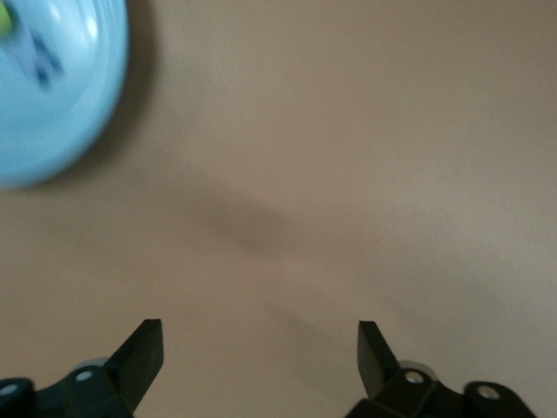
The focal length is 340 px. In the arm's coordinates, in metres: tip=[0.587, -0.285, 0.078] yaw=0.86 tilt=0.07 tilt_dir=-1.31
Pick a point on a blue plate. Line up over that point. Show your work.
Blue plate: at (64, 50)
Going straight down, the gripper lands at: (271, 281)
Gap right in the image ≈ -0.131 m
Gap up in the image ≈ 0.162 m
Image right, in the arm's axes = (cos(yaw), sin(yaw)) = (cos(0.86), sin(0.86)) = (0.652, 0.758)
Image up, in the arm's axes = (-sin(yaw), cos(yaw)) = (-0.758, 0.652)
Move = gap right · image right + gap up · image up = -0.131 · (0.652, 0.758) + 0.162 · (-0.758, 0.652) = (-0.208, 0.006) m
Target = tip + move = (0.587, -0.285) + (-0.208, 0.006) = (0.379, -0.279) m
Distance to move = √((-0.208)² + 0.006²) = 0.208 m
Lined up before moving (within 0.02 m)? 0.208 ≥ 0.02, so no
